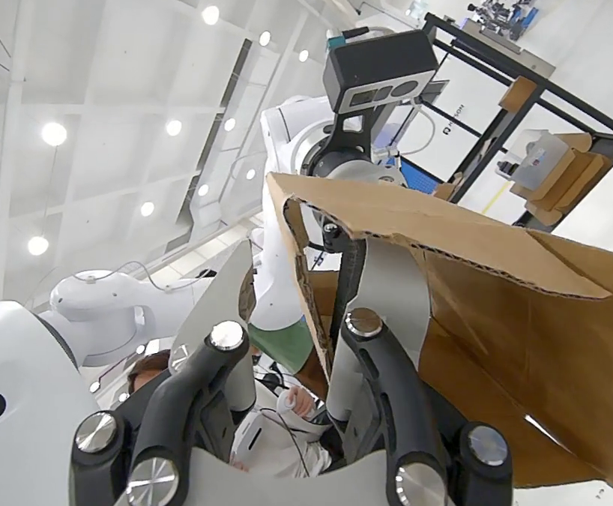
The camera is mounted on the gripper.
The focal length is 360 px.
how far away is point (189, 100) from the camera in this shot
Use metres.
4.182 m
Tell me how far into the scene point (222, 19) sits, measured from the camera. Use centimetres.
391.5 cm
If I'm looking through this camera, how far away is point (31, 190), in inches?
130.9 in
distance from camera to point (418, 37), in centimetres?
22.3 cm
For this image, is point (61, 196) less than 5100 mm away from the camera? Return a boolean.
True
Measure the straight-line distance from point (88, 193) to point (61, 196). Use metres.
0.262 m
